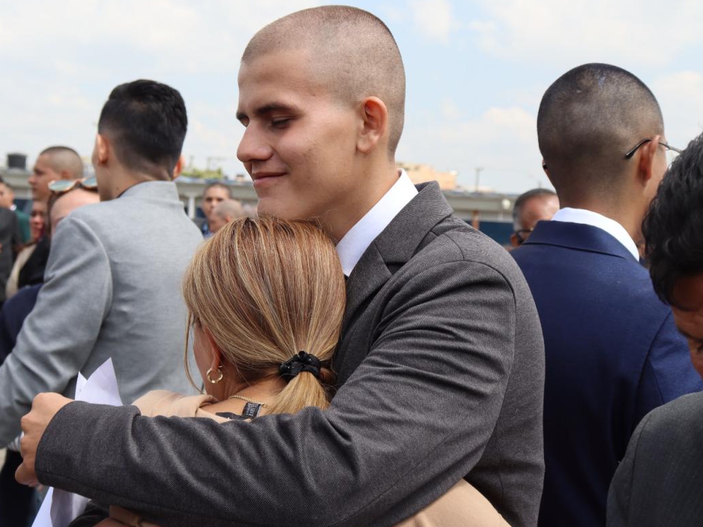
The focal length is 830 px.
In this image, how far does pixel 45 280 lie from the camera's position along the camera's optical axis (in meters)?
3.18

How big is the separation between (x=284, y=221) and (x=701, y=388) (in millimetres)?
1308

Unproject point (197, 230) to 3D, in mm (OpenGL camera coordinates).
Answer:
(-651, 138, -3520)

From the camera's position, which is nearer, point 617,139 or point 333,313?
point 333,313

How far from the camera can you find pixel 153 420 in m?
1.48

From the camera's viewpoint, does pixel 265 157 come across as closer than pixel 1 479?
Yes

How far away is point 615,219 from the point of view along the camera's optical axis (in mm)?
2889

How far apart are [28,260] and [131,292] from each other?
1.79 metres

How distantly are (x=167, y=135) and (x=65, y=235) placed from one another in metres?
0.73

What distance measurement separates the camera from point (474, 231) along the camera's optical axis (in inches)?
69.7

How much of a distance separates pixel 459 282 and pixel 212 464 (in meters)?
0.56

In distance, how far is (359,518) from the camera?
1.40 meters

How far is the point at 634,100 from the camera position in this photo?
9.79 ft

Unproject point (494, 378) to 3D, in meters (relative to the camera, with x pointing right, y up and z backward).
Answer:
(0.26, -0.21, -1.53)

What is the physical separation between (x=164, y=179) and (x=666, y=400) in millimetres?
2252

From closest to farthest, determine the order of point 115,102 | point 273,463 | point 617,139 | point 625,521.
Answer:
1. point 273,463
2. point 625,521
3. point 617,139
4. point 115,102

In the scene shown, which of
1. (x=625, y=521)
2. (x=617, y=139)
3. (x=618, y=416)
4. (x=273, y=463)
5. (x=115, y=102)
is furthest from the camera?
(x=115, y=102)

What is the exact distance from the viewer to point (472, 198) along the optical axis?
94.6ft

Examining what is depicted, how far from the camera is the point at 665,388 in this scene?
2.32 metres

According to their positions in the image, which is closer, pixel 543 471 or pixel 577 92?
pixel 543 471

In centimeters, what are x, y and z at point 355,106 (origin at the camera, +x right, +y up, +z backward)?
(1, 37, -199)

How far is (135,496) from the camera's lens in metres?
1.44

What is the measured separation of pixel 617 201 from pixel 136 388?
6.18 feet
